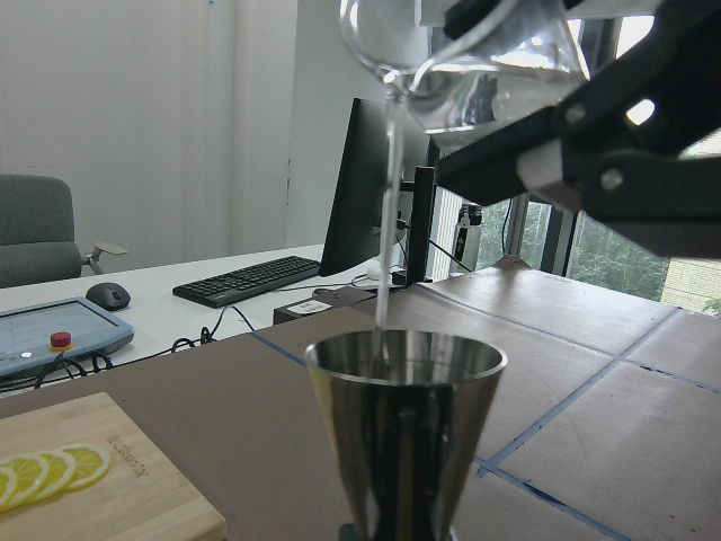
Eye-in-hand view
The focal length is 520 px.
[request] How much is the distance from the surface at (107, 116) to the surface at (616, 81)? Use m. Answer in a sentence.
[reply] As the crow flies, the surface at (107, 116) to the surface at (616, 81) is 2.66 m.
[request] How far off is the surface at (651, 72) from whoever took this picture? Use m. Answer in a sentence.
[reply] By my estimate, the surface at (651, 72) is 0.10 m from the camera.
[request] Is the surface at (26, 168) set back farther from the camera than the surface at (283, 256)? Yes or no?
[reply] yes
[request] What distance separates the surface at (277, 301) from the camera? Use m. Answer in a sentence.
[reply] Relative to the camera, the surface at (277, 301) sits at a depth of 1.21 m.
